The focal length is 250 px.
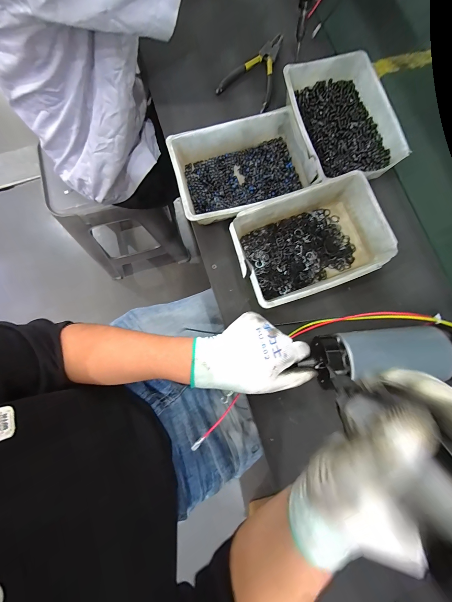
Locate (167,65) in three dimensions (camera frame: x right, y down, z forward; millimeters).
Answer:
(-109, -434, 465)

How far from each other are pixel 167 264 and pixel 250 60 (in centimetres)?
84.3

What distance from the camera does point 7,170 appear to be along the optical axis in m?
1.289

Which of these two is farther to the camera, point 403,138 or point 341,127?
point 341,127

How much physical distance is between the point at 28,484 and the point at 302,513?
222 millimetres

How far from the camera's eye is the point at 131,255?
3.354ft

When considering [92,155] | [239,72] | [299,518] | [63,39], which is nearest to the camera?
[299,518]

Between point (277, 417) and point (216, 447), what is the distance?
0.180m

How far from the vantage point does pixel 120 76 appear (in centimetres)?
41.2

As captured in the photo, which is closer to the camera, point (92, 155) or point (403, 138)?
point (403, 138)

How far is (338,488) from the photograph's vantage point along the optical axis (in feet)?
0.447

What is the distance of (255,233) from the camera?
39.9 centimetres

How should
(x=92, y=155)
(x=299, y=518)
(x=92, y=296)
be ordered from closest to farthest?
(x=299, y=518) → (x=92, y=155) → (x=92, y=296)

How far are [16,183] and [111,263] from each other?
80.6cm

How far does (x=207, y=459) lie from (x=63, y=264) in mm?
1279

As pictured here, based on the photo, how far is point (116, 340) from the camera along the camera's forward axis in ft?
1.115

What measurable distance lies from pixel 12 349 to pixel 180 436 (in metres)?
0.300

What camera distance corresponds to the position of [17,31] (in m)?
0.330

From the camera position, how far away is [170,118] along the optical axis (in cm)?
44.6

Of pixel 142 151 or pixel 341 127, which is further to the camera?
pixel 142 151

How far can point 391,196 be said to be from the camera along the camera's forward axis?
0.412 metres

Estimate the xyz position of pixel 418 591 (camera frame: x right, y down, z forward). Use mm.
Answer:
(242, 366, 317)

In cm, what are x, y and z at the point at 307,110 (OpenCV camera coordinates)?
(13.8, -32.6, 43.0)
